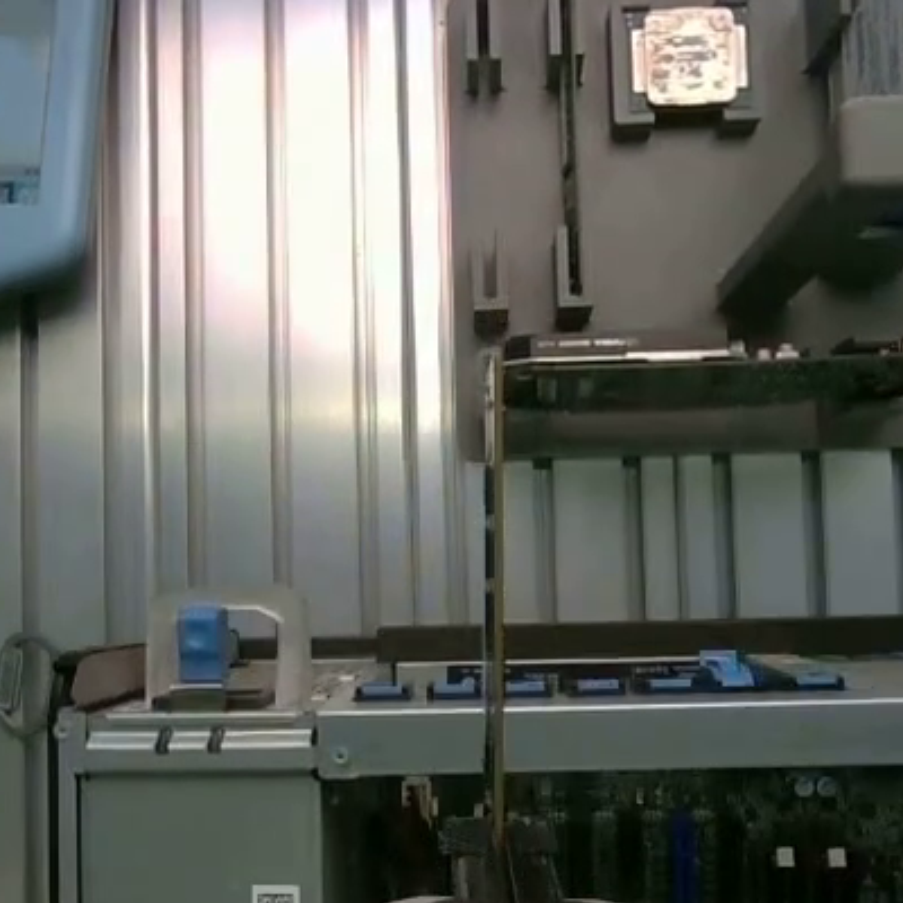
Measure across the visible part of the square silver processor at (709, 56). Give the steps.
Actual size ≈ 4.4 cm
Edge pixels: (645, 59), (747, 55)
Apparent size = √((747 − 645)² + (59 − 55)²) = 102 px
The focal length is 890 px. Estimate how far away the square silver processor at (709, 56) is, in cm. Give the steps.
Distance = focal length × actual size ÷ apparent size = 890 × 4.4 ÷ 102 = 38.4 cm
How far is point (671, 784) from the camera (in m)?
0.374
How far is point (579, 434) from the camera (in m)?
0.397
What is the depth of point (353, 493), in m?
0.405
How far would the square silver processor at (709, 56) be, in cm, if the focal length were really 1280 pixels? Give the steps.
Distance = focal length × actual size ÷ apparent size = 1280 × 4.4 ÷ 102 = 55.2 cm
